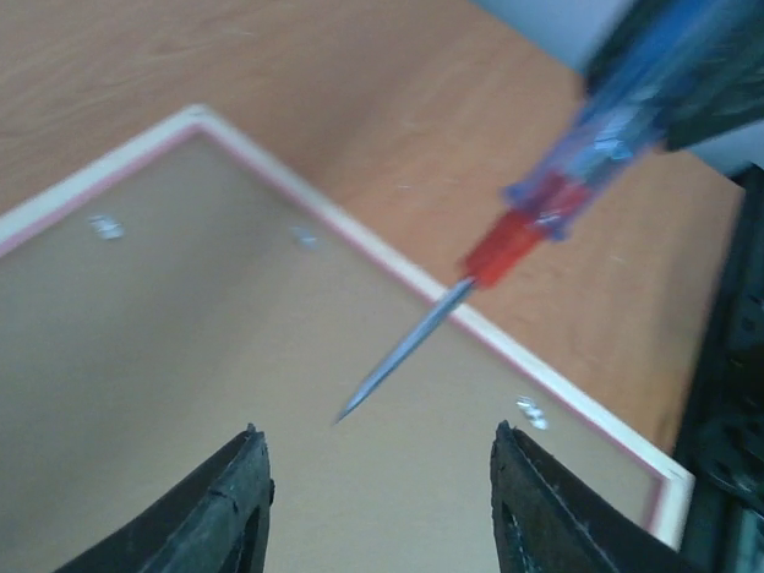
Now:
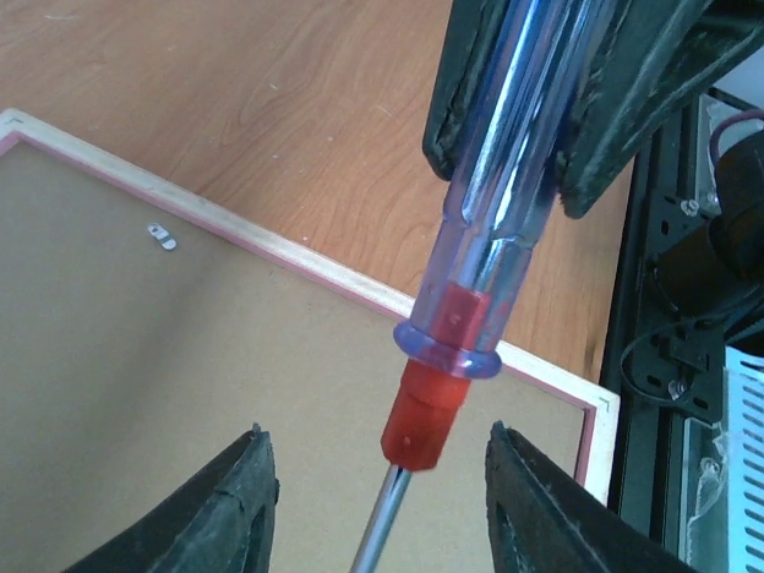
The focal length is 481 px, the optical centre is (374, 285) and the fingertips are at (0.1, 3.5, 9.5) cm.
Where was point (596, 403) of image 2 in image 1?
[669, 476]
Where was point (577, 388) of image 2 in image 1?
[650, 456]
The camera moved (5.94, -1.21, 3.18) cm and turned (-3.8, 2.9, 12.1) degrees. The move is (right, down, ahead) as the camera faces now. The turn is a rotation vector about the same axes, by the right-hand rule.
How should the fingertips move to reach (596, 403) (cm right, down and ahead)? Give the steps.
Same point in image 1: (669, 476)
Lens distortion: small
Without the rotation = (669, 476) rotated by (3.8, -2.9, -12.1) degrees = (660, 375)
Disparity in x = 660 - 596 = 64 px
Pixels from centre = 660 - 374 = 286 px
Depth = (focal length × move right - pixels from centre × move ahead) / disparity = (481 × 5.94 - 286 × 3.18) / 64 = (2857.14 - 909.48) / 64 = 1947.66 / 64 = 30.4 cm
Right of the camera ≈ 14.3 cm
Down from the camera ≈ 7.5 cm
Offset = (right, down, depth) - fingertips = (14.3, 7.5, 30.4) - (0.1, 3.5, 9.5) = (14.2, 4.0, 20.9) cm
Between the fingers? no
